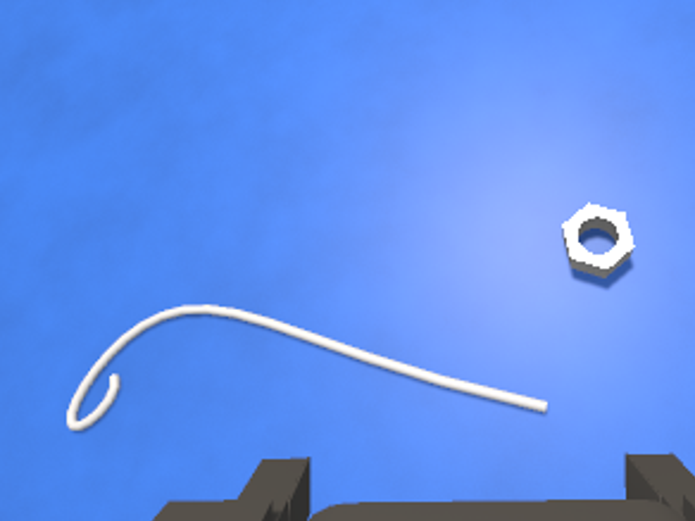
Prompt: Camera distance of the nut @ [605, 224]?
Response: About 243 millimeters

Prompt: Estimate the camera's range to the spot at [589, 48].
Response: About 278 millimeters

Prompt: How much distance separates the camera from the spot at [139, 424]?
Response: About 292 millimeters

